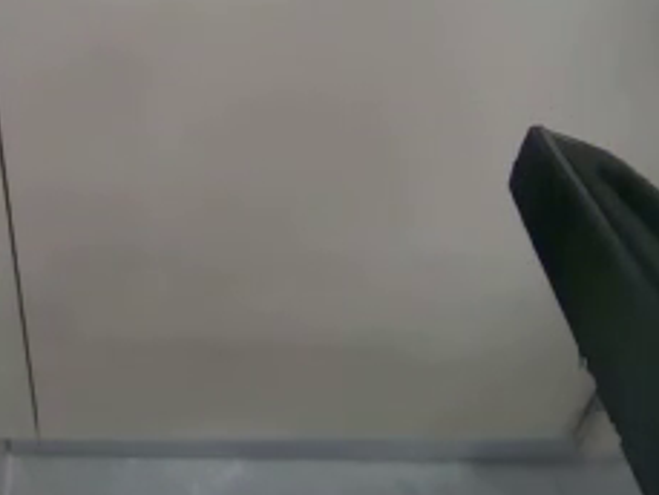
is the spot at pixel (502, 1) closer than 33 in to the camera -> yes
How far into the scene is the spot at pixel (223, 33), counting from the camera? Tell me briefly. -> About 16.8 in from the camera.
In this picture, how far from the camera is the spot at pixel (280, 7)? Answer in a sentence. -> I'd say 16.6 in.
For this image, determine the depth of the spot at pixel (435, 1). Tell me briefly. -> 17.3 in or so.
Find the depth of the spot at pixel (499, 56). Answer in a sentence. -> I'd say 18.5 in.
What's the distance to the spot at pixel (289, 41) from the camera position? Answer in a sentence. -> The spot at pixel (289, 41) sits about 17.3 in away.
